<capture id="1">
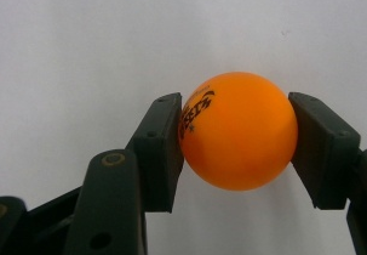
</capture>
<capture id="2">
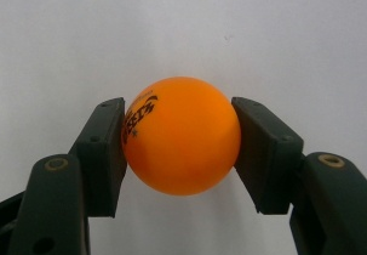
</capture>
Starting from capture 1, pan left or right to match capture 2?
right
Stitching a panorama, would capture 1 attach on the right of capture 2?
no
